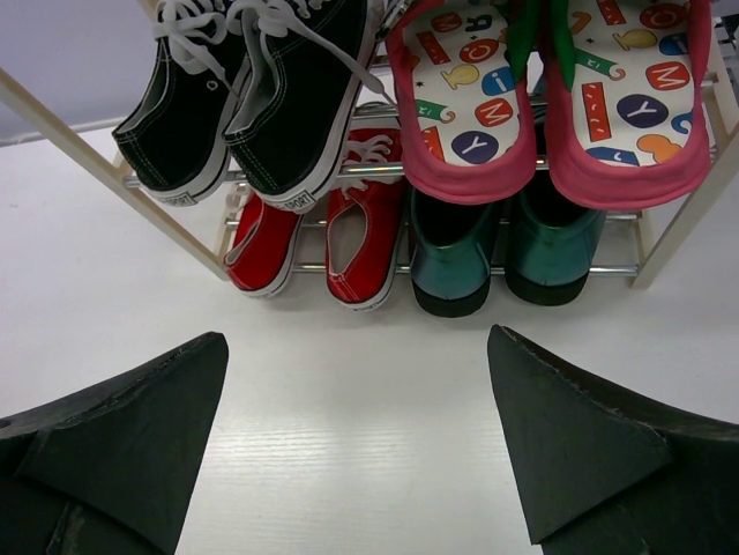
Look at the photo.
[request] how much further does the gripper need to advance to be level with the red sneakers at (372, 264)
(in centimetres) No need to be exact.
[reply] 20 centimetres.
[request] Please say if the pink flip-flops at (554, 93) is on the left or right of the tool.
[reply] Hmm, right.
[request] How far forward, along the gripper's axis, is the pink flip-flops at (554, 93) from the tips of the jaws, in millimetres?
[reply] The pink flip-flops at (554, 93): 186 millimetres.
